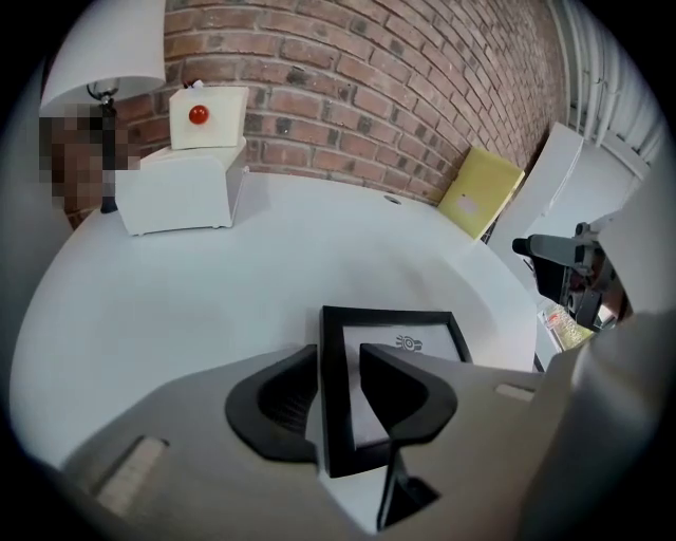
Find which of the spot at (349, 220) and the spot at (419, 236) lies farther from the camera.
=> The spot at (419, 236).
Next, the distance between the spot at (428, 163) and the spot at (255, 269).
=> 25.4 in.
The spot at (349, 220) to the spot at (370, 346), how far?
=> 8.3 in.
Which has the larger distance to the camera, the spot at (211, 359) or the spot at (428, 163)?
=> The spot at (428, 163).
